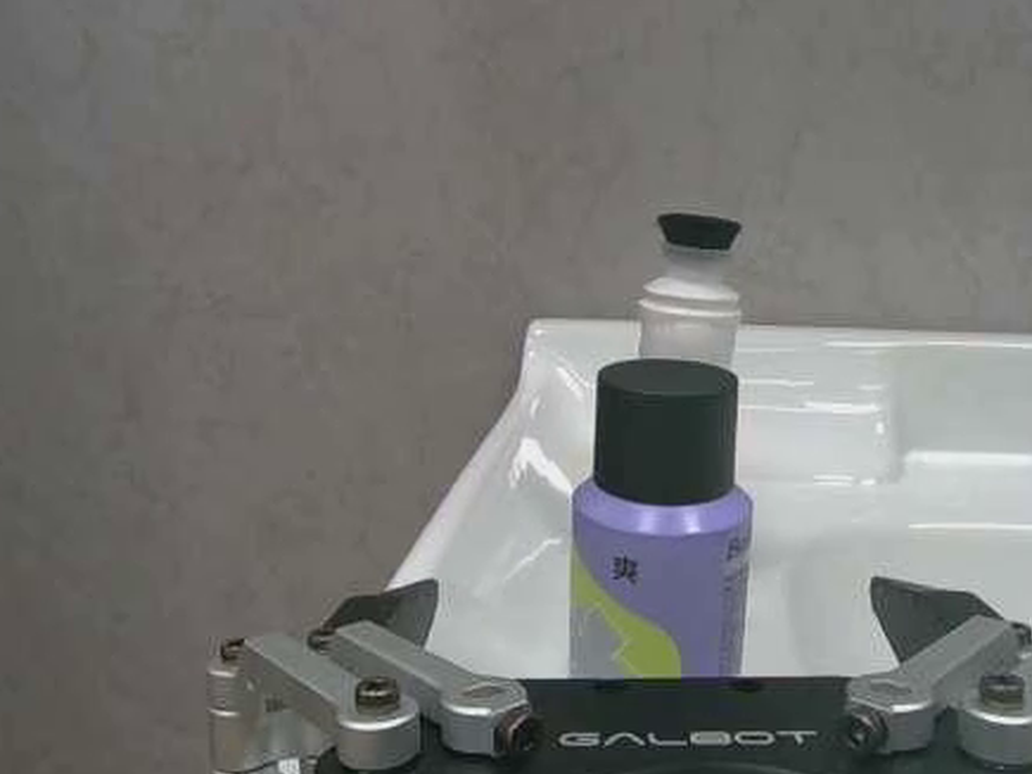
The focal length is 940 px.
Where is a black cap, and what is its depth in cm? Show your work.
Location: (665, 411)
Endpoints: (597, 429), (735, 435)
Size in pixels = sqrt((735 - 597)**2 + (435 - 429)**2) = 138 px
Actual size ~ 3.3 cm
Depth = focal length * actual size / size in pixels = 940 * 3.3 / 138 = 22.5 cm
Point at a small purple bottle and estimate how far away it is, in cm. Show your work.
Location: (660, 514)
Endpoints: (572, 516), (750, 522)
Size in pixels = sqrt((750 - 572)**2 + (522 - 516)**2) = 178 px
Actual size ~ 4.2 cm
Depth = focal length * actual size / size in pixels = 940 * 4.2 / 178 = 22.2 cm
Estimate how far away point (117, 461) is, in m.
0.62
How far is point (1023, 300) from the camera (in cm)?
55.3
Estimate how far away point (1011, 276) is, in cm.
55.0
